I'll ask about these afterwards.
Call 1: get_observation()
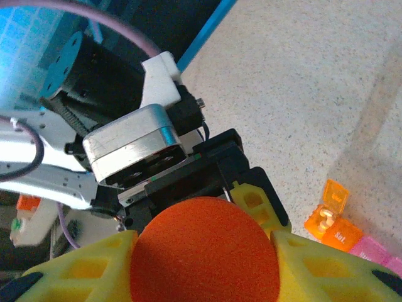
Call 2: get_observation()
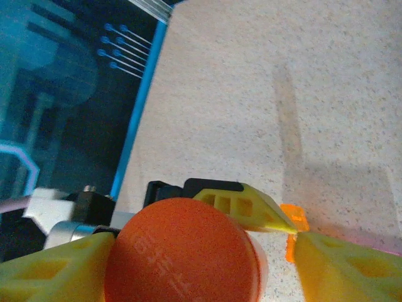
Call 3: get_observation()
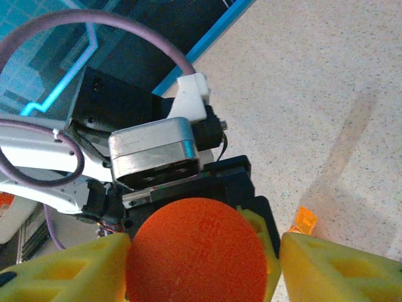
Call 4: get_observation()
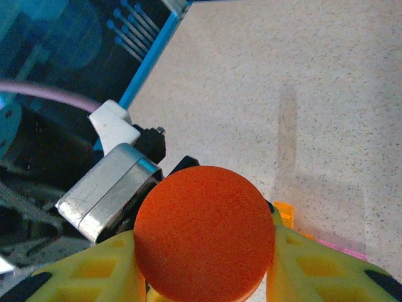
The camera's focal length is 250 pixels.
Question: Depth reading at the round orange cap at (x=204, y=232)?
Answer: As far as I can tell, the round orange cap at (x=204, y=232) is 0.078 m from the camera.

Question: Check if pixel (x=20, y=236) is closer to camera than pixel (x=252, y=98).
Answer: yes

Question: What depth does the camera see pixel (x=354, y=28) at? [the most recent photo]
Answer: Pixel (x=354, y=28) lies at roughly 0.415 m from the camera.

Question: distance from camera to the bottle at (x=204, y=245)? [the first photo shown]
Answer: Along the camera's viewing axis, the bottle at (x=204, y=245) is 0.079 m out.

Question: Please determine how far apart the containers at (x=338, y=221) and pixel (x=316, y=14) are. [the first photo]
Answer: Taking depth into account, the containers at (x=338, y=221) and pixel (x=316, y=14) are 0.360 m apart.

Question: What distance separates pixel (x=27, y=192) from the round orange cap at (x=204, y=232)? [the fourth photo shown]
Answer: Measured in 3D, the distance from pixel (x=27, y=192) to the round orange cap at (x=204, y=232) is 0.143 m.

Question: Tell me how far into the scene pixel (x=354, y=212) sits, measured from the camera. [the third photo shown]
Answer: The picture puts pixel (x=354, y=212) at a depth of 0.344 m.

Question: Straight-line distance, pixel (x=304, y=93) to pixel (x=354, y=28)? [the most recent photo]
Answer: A string stretched from pixel (x=304, y=93) to pixel (x=354, y=28) would measure 0.139 m.

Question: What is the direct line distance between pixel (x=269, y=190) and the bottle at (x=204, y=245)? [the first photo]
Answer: Going straight from pixel (x=269, y=190) to the bottle at (x=204, y=245) covers 0.085 m.

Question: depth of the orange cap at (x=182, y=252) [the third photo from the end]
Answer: As far as I can tell, the orange cap at (x=182, y=252) is 0.078 m from the camera.

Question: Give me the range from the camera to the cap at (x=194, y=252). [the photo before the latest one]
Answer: The depth of the cap at (x=194, y=252) is 0.079 m.

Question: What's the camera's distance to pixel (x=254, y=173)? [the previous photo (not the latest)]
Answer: The camera depth at pixel (x=254, y=173) is 0.459 m.

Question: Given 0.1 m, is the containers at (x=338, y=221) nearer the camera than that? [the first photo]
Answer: no

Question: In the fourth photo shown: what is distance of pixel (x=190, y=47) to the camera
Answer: Measured from the camera, pixel (x=190, y=47) is 0.643 m away.

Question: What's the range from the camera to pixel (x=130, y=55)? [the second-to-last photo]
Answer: The depth of pixel (x=130, y=55) is 0.689 m.

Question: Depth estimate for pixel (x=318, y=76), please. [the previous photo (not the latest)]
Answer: The picture puts pixel (x=318, y=76) at a depth of 0.456 m.

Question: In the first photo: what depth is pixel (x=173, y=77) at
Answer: Pixel (x=173, y=77) appears at a camera distance of 0.129 m.

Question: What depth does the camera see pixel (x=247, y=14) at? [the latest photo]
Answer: Pixel (x=247, y=14) appears at a camera distance of 0.571 m.

